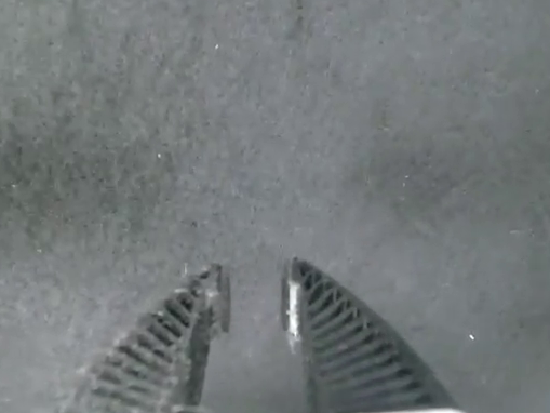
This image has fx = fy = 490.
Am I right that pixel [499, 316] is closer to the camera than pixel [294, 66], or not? No
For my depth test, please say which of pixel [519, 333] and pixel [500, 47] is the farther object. Pixel [519, 333]
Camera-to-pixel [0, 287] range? 0.192 m
